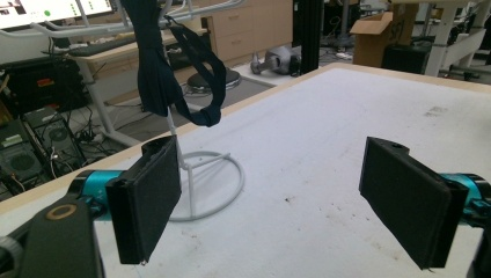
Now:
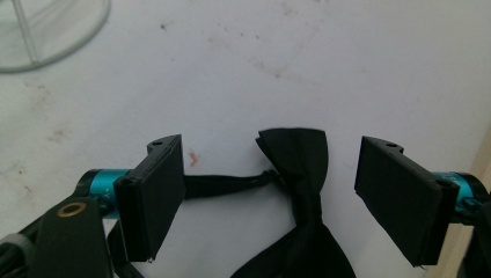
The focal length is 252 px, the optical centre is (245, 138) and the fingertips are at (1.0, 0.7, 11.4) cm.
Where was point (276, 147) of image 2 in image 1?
out of view
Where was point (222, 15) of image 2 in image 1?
[334, 196]
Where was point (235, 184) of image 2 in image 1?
out of view
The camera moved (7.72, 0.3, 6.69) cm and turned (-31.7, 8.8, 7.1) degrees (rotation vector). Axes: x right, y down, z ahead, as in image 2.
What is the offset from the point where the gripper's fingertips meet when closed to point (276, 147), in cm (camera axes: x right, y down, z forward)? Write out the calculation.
In image 1: out of view, so can't triangulate
Depth by eye ≈ 15.7 cm
Right of the camera = (x − centre x) × depth ÷ focal length = (276 − 245) × 15.7 ÷ 252 = 1.9 cm
Down from the camera = (y − centre y) × depth ÷ focal length = (147 − 138) × 15.7 ÷ 252 = 0.6 cm
From the fingertips = (right, down, depth) − fingertips = (1.9, 0.6, 15.7) − (1.0, 0.7, 11.4) = (0.9, -0.1, 4.3) cm
If I closed now, would that point be between the fingertips? no
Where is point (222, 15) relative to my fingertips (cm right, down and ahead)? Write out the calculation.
In image 1: (334, 196)
Lens distortion: small
Without the rotation = (334, 196) rotated by (31.7, -8.8, -7.1) degrees = (292, 44)
Parallax in x = 292 − 222 = 70 px
Pixels from centre = 292 − 245 = 47 px
Depth = (focal length × move right − pixels from centre × move ahead) ÷ parallax = (252 × 7.72 − 47 × 6.69) ÷ 70 = (1945.44 − 314.43) ÷ 70 = 1631.01 ÷ 70 = 23.3 cm
Right of the camera = (x − centre x) × depth ÷ focal length = (222 − 245) × 23.3 ÷ 252 = -2.1 cm
Down from the camera = (y − centre y) × depth ÷ focal length = (15 − 138) × 23.3 ÷ 252 = -11.4 cm
From the fingertips = (right, down, depth) − fingertips = (-2.1, -11.4, 23.3) − (1.0, 0.7, 11.4) = (-3.1, -12.1, 11.9) cm
If I closed now, would that point be between the fingertips? no
